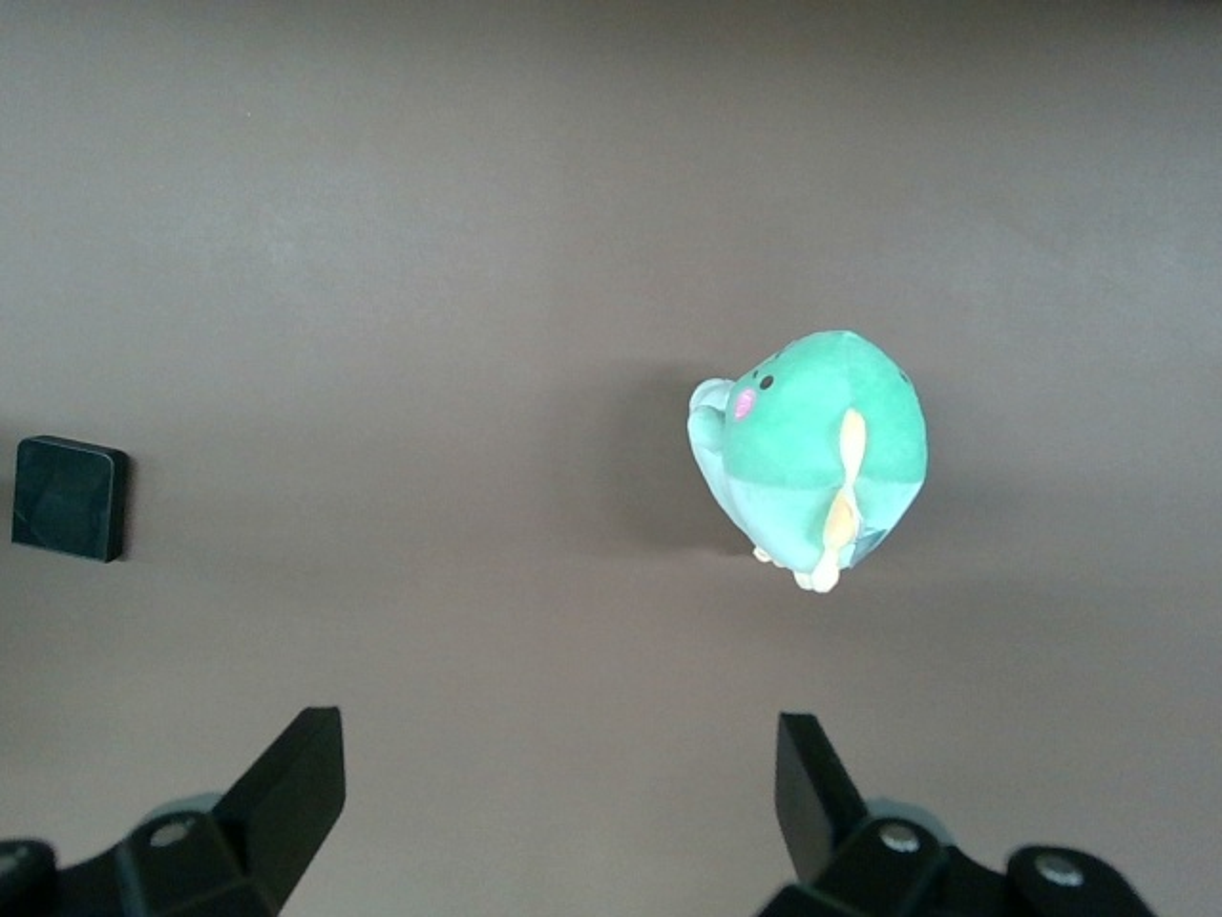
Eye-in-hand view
Which one is farther, camera-wise: the phone or the green plush dinosaur?
phone
From this photo, how wide is the phone in inches?
3.1
